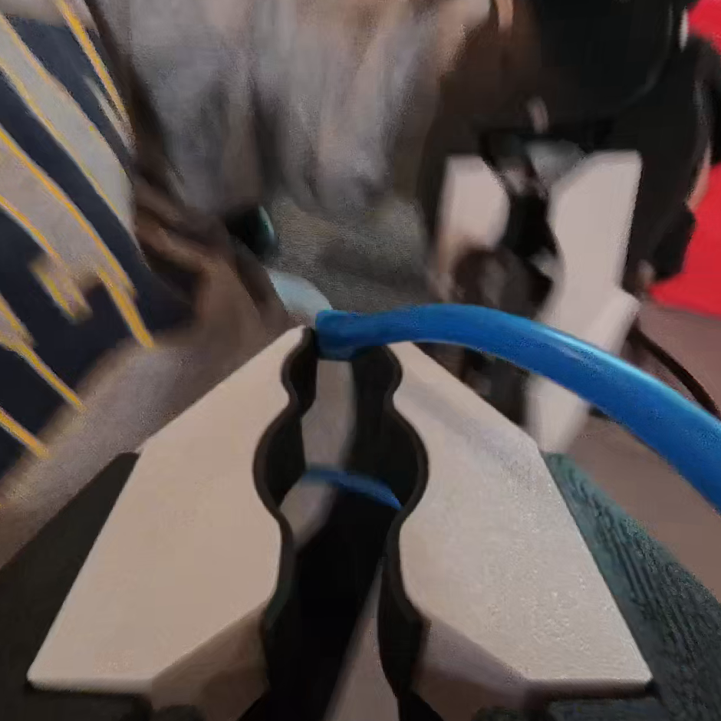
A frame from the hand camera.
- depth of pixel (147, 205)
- 0.323 metres
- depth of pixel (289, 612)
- 0.072 metres
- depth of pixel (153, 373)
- 0.265 metres
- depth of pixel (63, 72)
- 0.232 metres
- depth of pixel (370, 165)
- 0.342 metres
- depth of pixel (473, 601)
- 0.072 metres
